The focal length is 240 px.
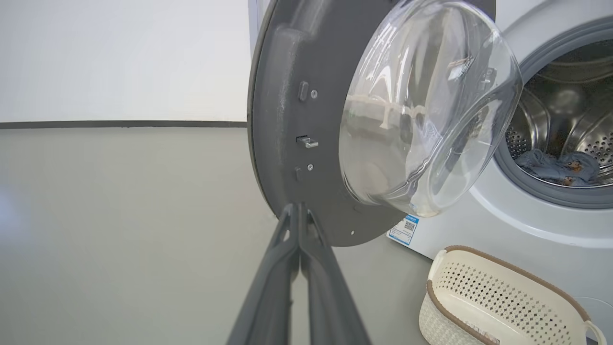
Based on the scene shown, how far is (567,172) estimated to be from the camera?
55.1 centimetres

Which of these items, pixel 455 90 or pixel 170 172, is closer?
pixel 455 90

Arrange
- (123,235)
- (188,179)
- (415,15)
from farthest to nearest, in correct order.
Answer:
(188,179)
(123,235)
(415,15)

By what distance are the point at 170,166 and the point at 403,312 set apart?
3.435ft

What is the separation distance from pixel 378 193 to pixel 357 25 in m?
0.177

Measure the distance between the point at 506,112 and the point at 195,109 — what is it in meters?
1.509

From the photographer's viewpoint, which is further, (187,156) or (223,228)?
(187,156)

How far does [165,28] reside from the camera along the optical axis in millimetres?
1226

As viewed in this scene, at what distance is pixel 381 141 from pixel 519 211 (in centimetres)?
47.8

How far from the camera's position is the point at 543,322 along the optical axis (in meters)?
0.467

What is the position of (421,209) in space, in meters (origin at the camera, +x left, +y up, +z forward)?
(-0.139, -0.050, 0.278)

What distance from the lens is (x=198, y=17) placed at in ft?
4.008

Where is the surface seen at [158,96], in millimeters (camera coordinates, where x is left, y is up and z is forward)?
(878, 425, 1376)

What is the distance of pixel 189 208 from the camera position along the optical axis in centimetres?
80.6

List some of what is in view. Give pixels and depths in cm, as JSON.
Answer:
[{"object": "door", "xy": [287, 120], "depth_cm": 19.9}]

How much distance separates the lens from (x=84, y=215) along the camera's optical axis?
738 millimetres

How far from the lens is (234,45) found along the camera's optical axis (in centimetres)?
130.4

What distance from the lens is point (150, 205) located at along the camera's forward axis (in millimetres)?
800
